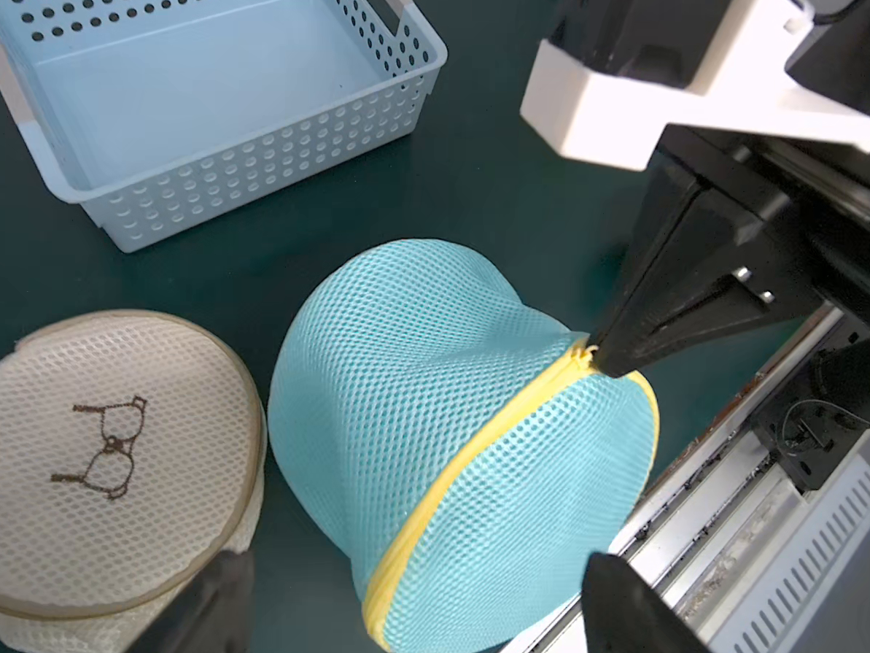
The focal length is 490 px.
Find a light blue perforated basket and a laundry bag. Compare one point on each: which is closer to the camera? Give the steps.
Light blue perforated basket: at (214, 49), depth ≈ 44.8 cm
Laundry bag: at (466, 454), depth ≈ 17.4 cm
Compare the depths: 17.4 < 44.8
Closer to the camera: laundry bag
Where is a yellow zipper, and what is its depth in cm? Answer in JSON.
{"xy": [568, 368], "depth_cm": 18.7}
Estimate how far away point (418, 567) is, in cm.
17.8
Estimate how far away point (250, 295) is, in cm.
37.3
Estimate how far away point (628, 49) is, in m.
0.10
